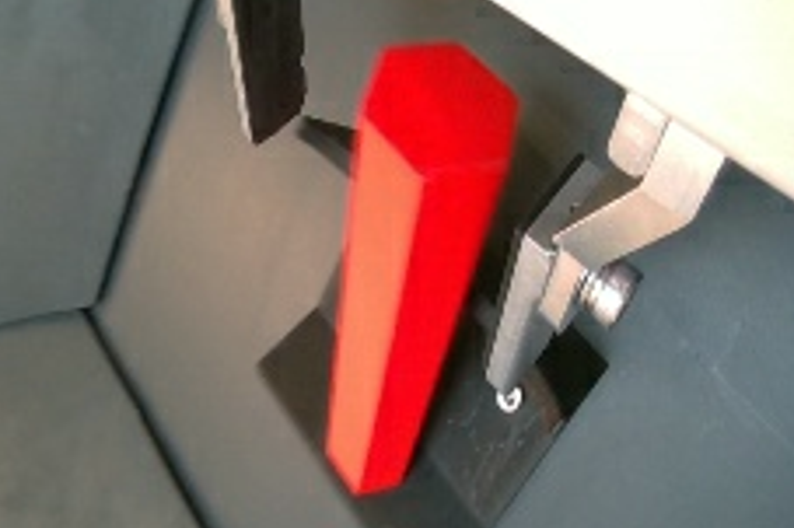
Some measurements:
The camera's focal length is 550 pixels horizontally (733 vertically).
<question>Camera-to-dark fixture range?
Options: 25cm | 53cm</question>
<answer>25cm</answer>
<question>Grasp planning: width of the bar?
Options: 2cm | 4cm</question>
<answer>4cm</answer>
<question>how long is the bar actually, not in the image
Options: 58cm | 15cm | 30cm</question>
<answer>15cm</answer>
